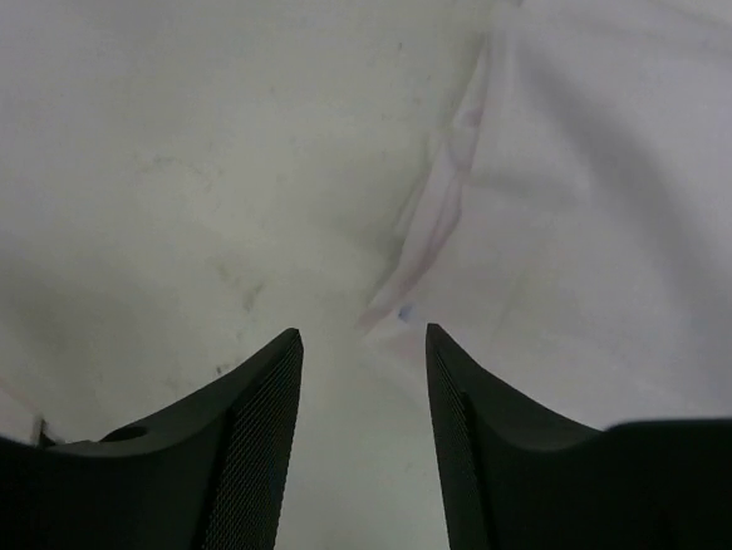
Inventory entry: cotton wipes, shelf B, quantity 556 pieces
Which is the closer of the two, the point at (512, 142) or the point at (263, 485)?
the point at (263, 485)

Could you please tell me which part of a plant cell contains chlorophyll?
The chloroplast

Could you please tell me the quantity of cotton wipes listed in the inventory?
556 pieces

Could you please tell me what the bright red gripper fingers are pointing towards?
The gripper fingers are actually black, and they point towards a pale cloth on a light surface.

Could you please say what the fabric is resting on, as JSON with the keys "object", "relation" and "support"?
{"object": "fabric", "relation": "on", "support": "light surface"}

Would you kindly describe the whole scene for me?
The view looks down at a light, slightly marked surface with a pale piece of fabric lying on the right side. Two dark gripper fingers reach in from the bottom edge. The picture is dim and somewhat blurry.

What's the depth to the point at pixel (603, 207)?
18.3 cm

